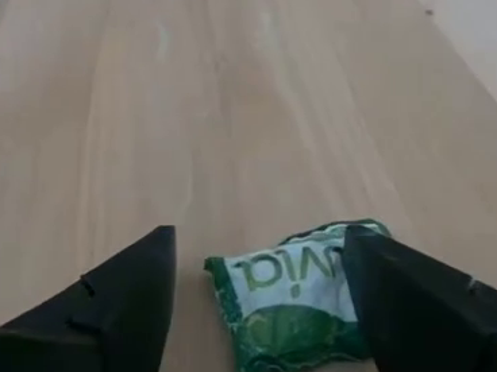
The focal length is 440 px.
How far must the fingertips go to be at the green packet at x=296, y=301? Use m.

0.018

